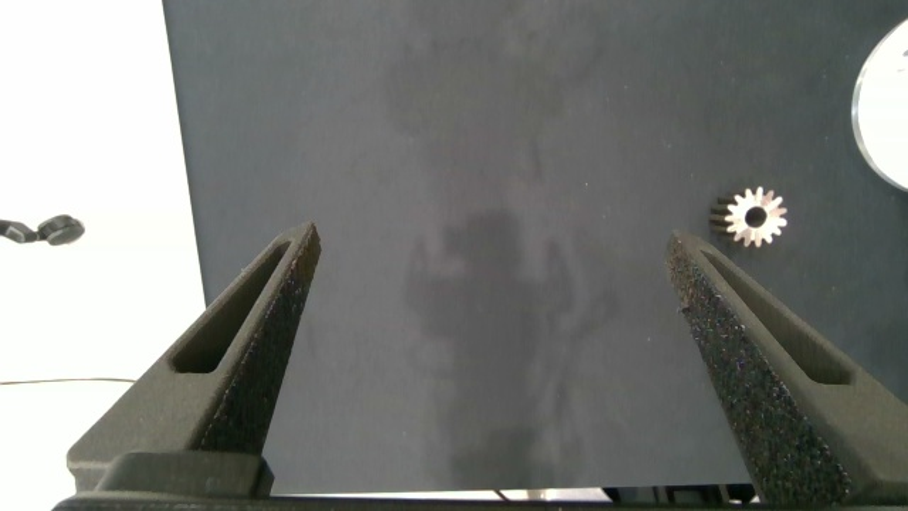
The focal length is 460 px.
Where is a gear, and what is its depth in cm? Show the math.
Location: (748, 215)
Edges: (749, 189), (749, 244)
Size in the image = 244 - 189 = 55 px
True size ≈ 3.9 cm
Depth = focal length · true size / size in the image = 460 · 3.9 / 55 = 32.6 cm
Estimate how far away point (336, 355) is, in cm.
39.2
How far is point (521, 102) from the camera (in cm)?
35.4
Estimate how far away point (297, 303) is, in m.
0.110
